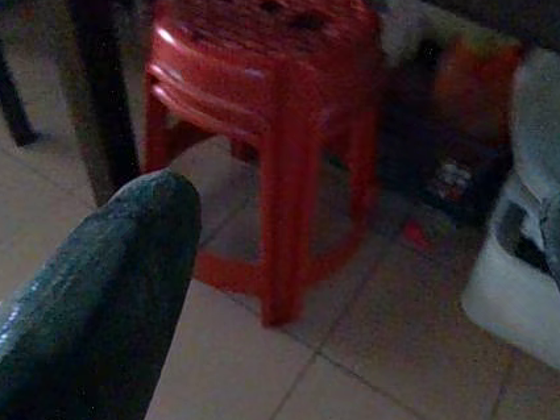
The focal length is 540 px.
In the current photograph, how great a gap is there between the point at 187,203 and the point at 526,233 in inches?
29.98

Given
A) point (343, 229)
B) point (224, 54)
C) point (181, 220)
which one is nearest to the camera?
point (181, 220)

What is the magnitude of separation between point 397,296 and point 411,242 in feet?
0.375

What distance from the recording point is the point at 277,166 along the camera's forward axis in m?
0.646

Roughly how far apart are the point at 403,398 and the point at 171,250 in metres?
0.797

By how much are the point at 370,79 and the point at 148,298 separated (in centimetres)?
60.1

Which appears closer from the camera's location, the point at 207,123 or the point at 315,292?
the point at 207,123

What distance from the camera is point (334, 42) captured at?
603 millimetres

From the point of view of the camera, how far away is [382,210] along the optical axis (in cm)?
101.2

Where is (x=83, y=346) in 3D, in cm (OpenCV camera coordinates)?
(-2.3, 1.6, 6.6)

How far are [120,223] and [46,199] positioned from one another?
1012 millimetres

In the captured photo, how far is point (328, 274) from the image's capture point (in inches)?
35.15

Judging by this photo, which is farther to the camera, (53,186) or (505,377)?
(53,186)

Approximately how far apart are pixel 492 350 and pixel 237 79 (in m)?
0.599

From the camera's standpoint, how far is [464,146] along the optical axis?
0.885m

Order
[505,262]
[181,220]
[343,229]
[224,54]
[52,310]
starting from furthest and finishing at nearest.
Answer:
[343,229], [505,262], [224,54], [181,220], [52,310]

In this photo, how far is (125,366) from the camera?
7.6 cm

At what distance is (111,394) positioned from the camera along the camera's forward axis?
0.241 ft

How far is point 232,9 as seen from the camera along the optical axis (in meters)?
0.641

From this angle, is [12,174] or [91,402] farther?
[12,174]

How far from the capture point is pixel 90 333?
67mm

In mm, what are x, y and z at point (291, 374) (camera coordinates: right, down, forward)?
(20, 248, 830)

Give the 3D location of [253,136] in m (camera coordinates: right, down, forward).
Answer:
(-0.030, -0.087, 0.626)
